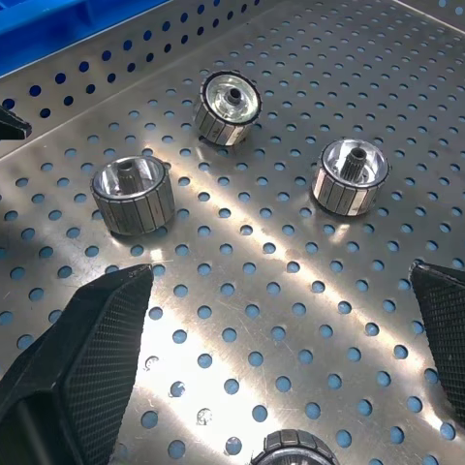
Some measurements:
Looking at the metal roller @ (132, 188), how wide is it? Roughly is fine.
about 4cm

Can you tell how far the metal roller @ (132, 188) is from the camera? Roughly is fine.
about 19cm

